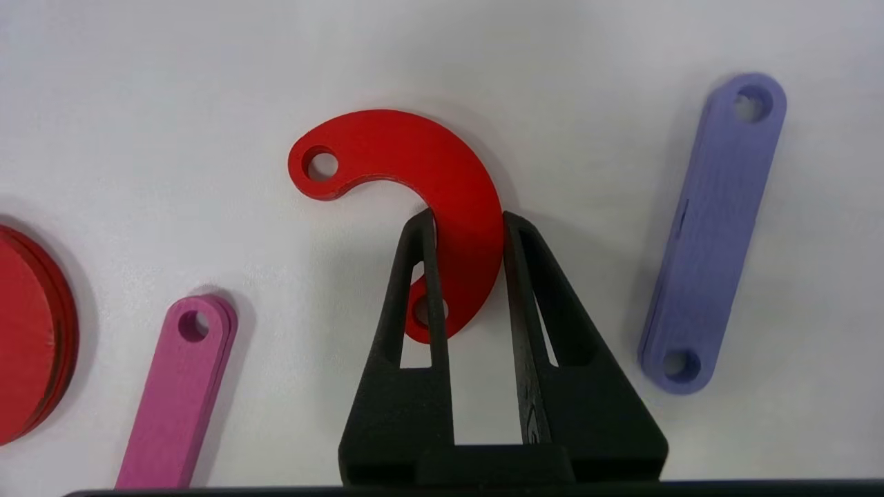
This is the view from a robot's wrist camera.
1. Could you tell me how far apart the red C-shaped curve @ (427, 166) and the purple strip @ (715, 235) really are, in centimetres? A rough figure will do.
8
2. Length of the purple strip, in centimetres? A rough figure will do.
9
